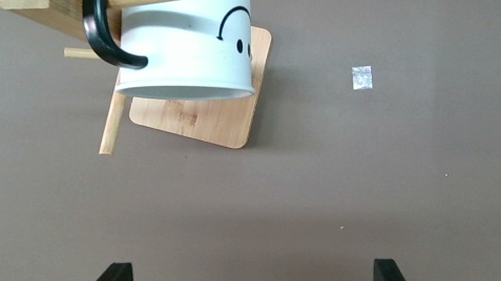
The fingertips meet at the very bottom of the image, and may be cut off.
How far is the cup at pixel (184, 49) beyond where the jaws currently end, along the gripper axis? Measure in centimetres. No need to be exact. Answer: 9
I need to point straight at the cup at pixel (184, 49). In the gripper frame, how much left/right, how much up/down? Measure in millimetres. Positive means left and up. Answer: [49, 95]
